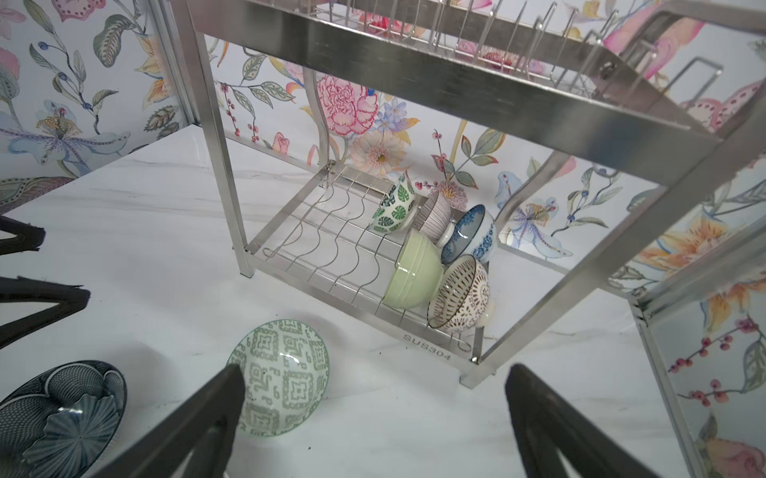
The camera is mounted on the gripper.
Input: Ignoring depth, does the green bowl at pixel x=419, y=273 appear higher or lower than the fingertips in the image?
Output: higher
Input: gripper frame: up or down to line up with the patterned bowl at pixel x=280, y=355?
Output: down
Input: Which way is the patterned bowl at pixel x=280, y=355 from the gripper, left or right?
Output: left
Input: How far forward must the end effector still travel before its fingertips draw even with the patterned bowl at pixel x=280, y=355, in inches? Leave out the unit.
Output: 7.9
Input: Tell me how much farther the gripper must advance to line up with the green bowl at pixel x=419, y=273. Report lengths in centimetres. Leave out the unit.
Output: 22.5
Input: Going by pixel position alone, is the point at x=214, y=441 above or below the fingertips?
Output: below
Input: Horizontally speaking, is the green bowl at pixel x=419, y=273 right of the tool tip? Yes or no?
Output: yes
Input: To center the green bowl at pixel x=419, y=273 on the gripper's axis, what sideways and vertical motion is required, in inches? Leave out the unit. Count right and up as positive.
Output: [2.5, -4.8]
